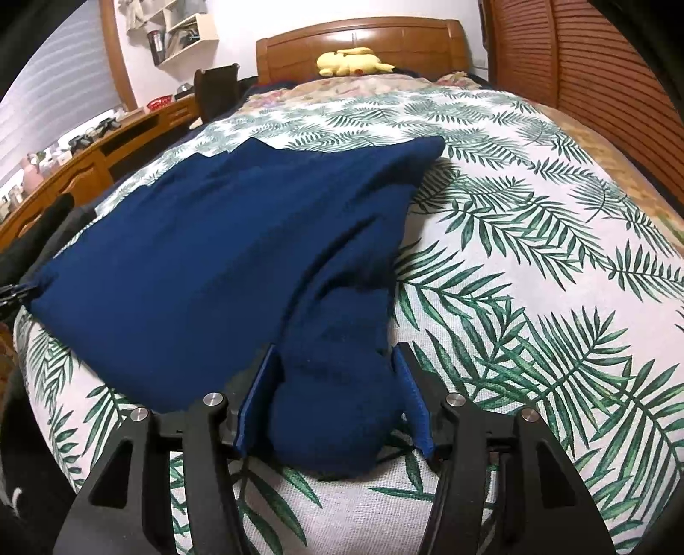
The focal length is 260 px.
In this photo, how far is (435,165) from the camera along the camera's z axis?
27.4cm

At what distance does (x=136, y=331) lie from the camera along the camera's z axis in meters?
0.133

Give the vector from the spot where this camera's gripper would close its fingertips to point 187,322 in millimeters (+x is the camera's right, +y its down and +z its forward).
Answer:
(-85, -14, 3)

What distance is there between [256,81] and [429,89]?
55.52 inches

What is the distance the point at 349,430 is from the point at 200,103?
1575mm

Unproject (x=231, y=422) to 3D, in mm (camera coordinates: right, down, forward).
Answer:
(-32, 43, 68)

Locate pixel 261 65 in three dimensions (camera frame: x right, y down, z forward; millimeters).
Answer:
(-535, -1597, 1380)

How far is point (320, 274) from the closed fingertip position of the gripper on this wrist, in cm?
4.3

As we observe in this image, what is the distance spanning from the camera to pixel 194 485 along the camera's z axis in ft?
0.134

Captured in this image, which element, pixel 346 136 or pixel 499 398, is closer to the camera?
pixel 499 398

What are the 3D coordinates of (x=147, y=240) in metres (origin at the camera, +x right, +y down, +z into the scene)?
(-0.185, -0.042, 0.210)

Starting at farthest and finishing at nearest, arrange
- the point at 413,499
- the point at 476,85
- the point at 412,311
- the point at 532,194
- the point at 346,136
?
1. the point at 476,85
2. the point at 346,136
3. the point at 532,194
4. the point at 412,311
5. the point at 413,499

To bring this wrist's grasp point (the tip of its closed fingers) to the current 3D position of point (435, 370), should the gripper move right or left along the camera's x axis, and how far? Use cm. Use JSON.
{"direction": "right", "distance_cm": 4.3}

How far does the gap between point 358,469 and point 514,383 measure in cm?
7.4

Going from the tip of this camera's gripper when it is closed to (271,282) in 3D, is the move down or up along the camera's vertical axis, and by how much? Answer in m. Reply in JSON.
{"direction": "up", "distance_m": 0.037}

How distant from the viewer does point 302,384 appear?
0.103m

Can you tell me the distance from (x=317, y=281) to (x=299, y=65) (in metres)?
1.931

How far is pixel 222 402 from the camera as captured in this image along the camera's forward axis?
73 millimetres

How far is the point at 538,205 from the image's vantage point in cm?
18.9

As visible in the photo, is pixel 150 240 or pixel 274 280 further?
pixel 150 240

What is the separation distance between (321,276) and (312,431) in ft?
0.257

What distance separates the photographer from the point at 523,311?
11.1 centimetres

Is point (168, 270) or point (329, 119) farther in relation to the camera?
point (329, 119)

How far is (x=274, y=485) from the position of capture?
7.7 centimetres

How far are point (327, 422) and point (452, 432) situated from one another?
4.5 centimetres

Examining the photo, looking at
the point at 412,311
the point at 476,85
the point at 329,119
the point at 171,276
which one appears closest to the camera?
the point at 412,311

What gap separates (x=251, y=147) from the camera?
30.0 cm
